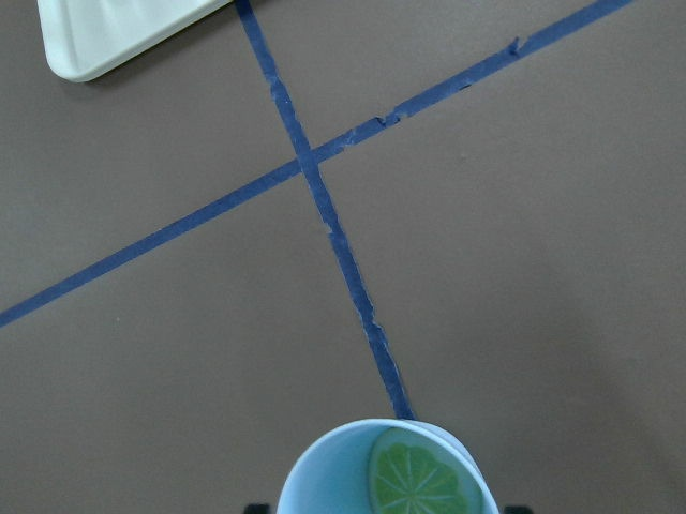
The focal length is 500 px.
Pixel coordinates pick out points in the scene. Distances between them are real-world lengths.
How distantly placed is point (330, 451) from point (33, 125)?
1.079 feet

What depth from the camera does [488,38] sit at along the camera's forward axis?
0.274m

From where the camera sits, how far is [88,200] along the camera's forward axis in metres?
0.340

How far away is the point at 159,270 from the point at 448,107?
0.200m

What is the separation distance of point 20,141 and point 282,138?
217mm

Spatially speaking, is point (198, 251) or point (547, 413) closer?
point (547, 413)

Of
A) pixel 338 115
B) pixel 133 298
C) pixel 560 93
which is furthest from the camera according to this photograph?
pixel 133 298

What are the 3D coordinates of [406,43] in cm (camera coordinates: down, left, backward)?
(-12.4, -3.6, -28.8)

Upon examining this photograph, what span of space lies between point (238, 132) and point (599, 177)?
0.682ft

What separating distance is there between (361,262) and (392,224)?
2.7cm

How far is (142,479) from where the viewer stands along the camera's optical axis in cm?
29.0

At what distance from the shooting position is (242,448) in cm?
27.4

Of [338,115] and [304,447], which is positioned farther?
[338,115]

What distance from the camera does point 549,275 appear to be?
24.2 centimetres

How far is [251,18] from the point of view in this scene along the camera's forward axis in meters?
0.326

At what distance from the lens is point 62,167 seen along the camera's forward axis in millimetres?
353

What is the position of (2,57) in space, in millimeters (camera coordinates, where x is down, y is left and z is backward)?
(-160, 275, -396)

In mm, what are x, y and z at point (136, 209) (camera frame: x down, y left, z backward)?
(-30, 137, -326)

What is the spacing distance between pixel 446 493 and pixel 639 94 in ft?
0.709

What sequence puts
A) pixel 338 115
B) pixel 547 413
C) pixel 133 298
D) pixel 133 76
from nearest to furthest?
pixel 547 413
pixel 338 115
pixel 133 298
pixel 133 76

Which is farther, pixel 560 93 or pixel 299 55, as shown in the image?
pixel 299 55

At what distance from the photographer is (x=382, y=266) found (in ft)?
0.881

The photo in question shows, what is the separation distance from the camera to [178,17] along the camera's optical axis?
1.091ft
